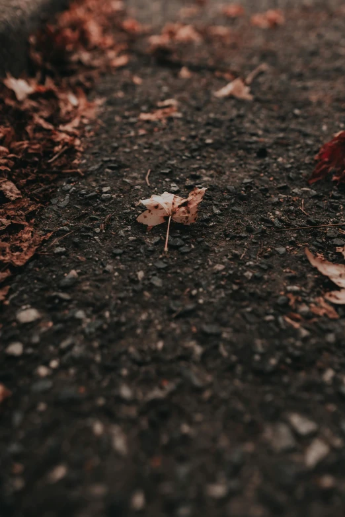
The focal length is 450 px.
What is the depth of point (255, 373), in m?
0.26
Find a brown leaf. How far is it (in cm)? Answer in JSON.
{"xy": [160, 114], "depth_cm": 47.8}
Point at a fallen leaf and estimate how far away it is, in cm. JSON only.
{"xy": [171, 209], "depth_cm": 34.1}
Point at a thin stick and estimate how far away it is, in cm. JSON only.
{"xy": [167, 236], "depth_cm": 33.0}
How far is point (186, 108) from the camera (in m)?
0.49
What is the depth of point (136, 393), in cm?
24.9
